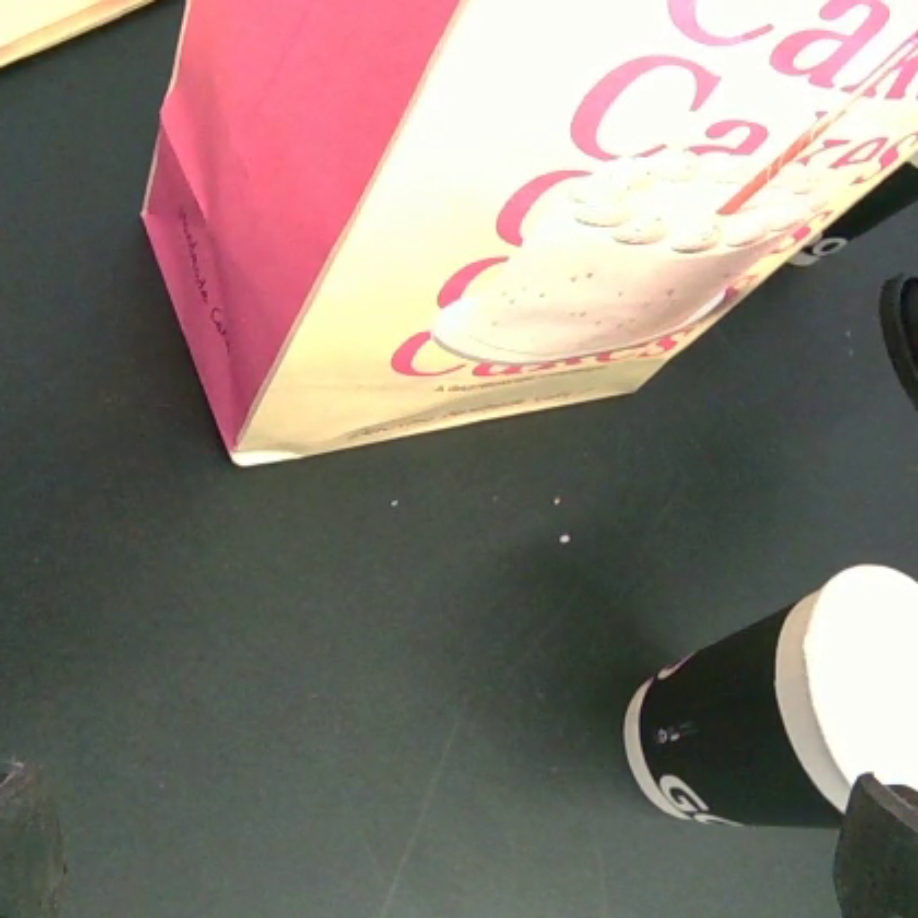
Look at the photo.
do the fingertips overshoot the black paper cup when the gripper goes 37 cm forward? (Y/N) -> Y
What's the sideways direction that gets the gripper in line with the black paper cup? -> right
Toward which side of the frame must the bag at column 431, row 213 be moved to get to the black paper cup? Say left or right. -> right
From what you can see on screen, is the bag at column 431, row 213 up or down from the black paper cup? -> up
